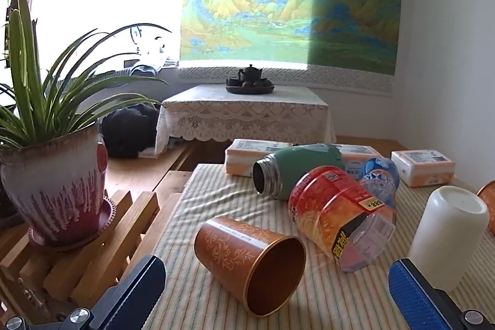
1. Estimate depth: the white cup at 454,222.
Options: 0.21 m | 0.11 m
0.21 m
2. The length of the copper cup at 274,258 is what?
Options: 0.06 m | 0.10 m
0.10 m
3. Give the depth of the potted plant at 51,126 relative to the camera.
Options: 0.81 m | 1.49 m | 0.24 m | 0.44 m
0.24 m
